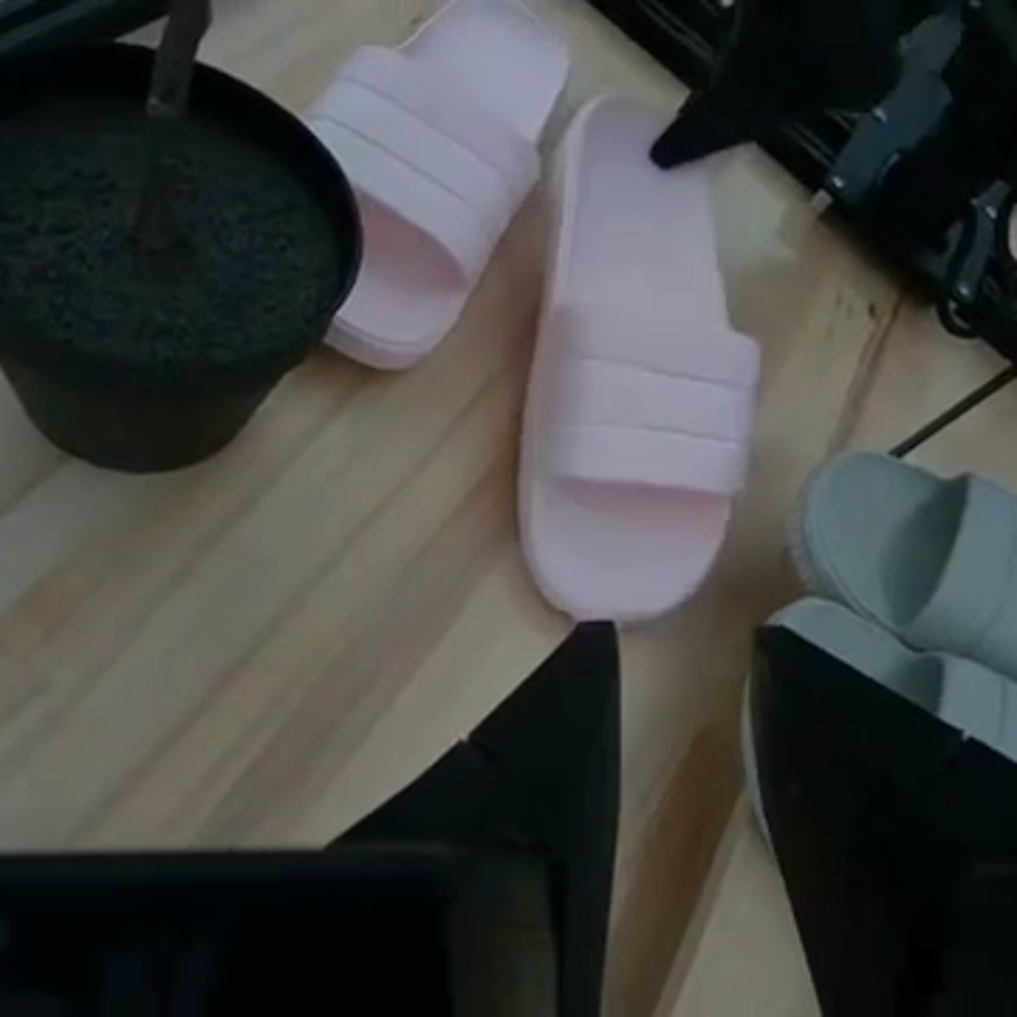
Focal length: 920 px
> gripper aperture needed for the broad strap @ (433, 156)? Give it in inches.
3.6 in, roughly.
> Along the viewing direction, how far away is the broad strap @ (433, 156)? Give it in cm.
It's roughly 38.7 cm from the lens.
